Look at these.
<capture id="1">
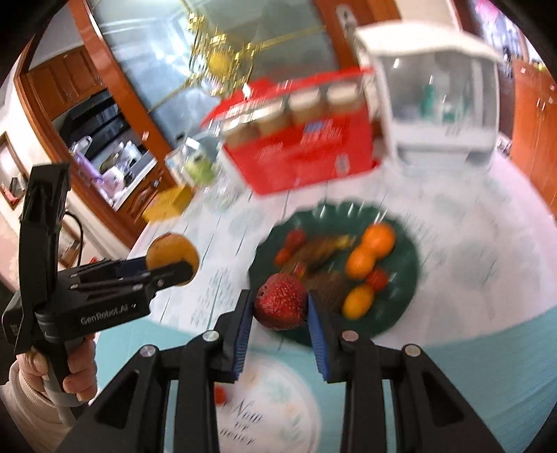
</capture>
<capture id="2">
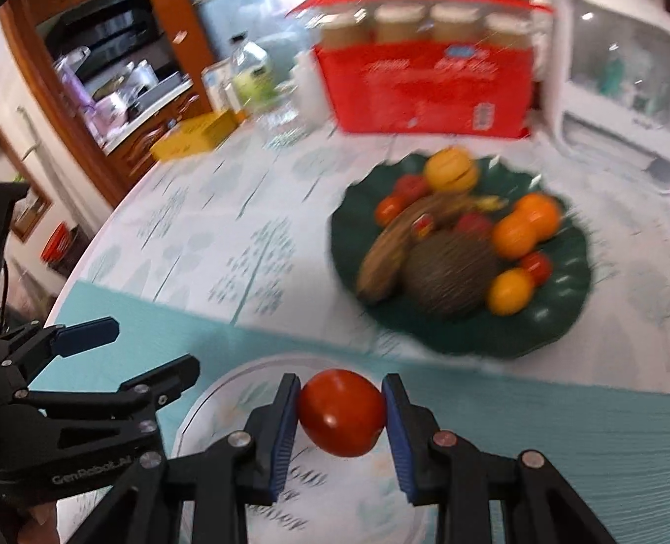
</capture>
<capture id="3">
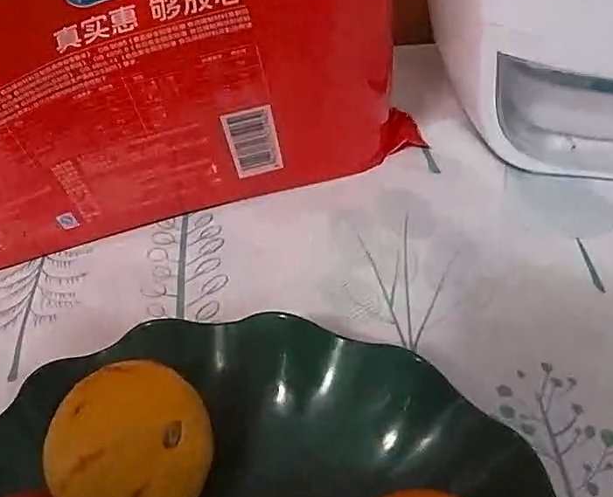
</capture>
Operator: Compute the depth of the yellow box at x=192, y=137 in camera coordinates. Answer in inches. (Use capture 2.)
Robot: Approx. 20.0 inches.
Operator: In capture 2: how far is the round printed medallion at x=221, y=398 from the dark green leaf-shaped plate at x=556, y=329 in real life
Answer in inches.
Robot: Approx. 10.4 inches.
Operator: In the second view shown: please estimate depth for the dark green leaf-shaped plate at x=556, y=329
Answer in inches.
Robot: Approx. 6.6 inches.
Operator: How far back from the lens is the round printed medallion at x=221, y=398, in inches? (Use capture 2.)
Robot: Approx. 8.6 inches.
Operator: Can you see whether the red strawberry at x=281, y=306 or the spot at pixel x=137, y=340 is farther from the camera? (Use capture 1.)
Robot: The spot at pixel x=137, y=340.
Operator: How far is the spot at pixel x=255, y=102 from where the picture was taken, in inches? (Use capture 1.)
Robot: Approx. 12.7 inches.
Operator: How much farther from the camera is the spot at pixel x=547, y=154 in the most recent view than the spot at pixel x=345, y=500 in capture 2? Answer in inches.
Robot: 4.1 inches.
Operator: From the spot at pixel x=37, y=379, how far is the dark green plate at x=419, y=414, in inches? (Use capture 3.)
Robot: Approx. 5.5 inches.
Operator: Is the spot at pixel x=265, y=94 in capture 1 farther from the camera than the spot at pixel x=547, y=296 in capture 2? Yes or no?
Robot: Yes.
